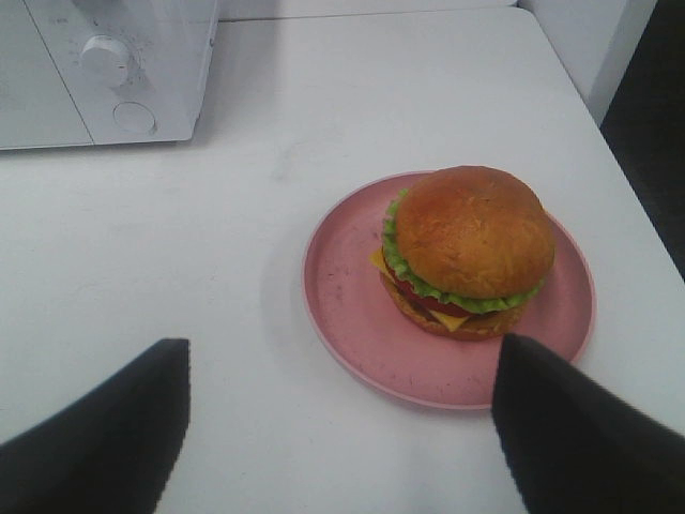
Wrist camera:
<question>How far do the arm's fingertips sit from the burger at (x=470, y=250)? Round it. Write numbers in words.</question>
<answer>Twenty-two centimetres.</answer>
